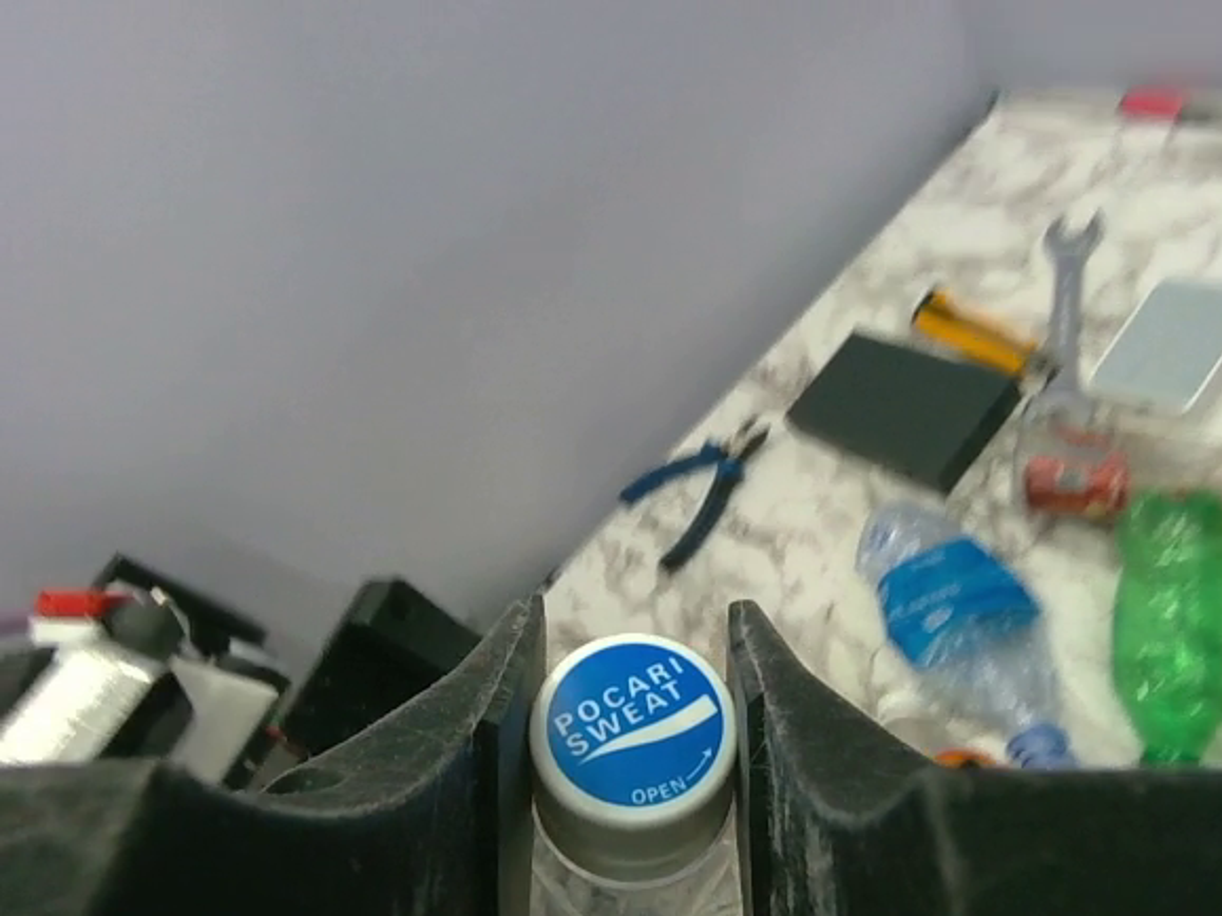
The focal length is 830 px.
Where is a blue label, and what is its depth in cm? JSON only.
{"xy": [636, 716], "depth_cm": 10.9}
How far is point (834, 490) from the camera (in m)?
0.647
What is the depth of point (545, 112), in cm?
63.2
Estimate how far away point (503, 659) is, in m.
0.114
